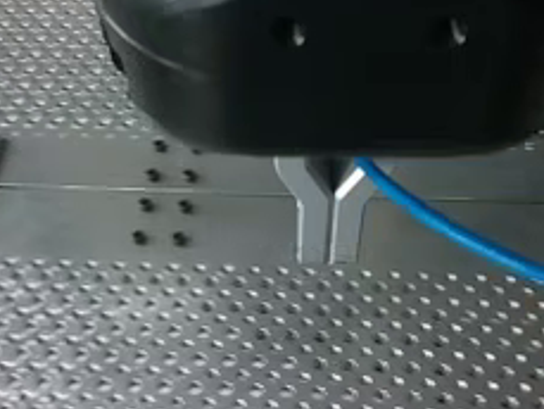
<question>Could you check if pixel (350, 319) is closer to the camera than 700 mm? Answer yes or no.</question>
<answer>Yes.</answer>
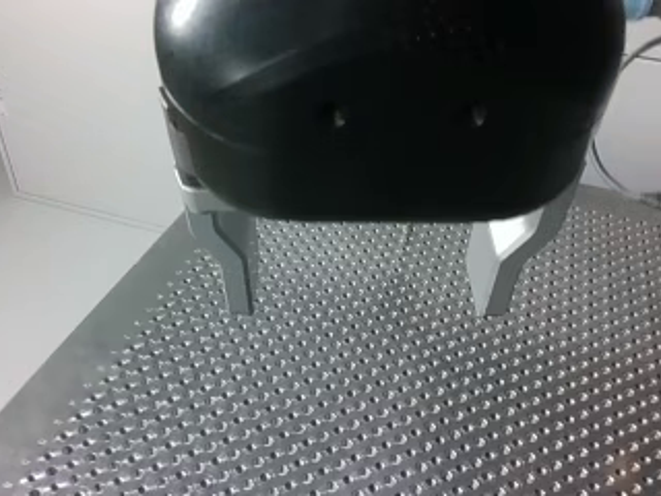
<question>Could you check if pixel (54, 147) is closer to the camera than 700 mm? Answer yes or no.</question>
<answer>No.</answer>
